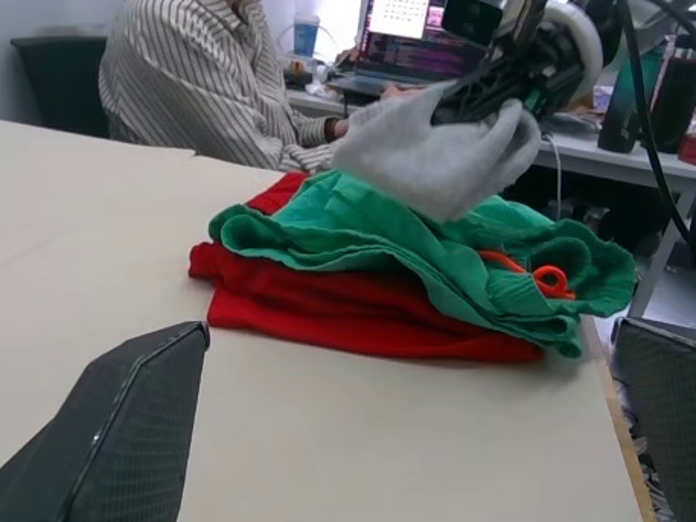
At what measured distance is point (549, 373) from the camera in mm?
366

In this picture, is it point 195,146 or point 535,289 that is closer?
point 535,289

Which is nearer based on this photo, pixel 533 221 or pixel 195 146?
pixel 533 221

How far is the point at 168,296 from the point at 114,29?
2.235ft

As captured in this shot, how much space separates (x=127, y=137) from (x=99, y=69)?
0.373 feet

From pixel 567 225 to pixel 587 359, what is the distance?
0.10 meters

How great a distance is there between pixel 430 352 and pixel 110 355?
0.29 m

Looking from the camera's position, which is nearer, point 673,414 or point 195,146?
point 673,414

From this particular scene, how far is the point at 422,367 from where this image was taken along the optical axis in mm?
352

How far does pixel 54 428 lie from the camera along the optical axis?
0.06m

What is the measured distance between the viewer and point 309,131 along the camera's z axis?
3.894ft

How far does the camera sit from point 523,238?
429mm

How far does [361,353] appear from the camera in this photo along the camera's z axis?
0.36m

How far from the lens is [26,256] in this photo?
0.42 meters

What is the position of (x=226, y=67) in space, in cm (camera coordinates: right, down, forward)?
(-18.4, -29.1, 91.5)

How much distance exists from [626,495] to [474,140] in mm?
206

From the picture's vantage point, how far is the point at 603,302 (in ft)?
1.29

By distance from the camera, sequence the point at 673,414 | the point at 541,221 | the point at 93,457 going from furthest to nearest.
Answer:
the point at 541,221 → the point at 673,414 → the point at 93,457

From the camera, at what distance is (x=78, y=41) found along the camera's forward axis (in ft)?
2.96

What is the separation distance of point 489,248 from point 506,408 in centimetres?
12.7

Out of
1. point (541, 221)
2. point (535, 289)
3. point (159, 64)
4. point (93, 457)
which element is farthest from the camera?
point (159, 64)

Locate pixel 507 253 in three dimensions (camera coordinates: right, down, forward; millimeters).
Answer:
(112, -5, 420)

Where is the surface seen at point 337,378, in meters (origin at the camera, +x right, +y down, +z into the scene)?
(-0.006, 0.065, 0.332)
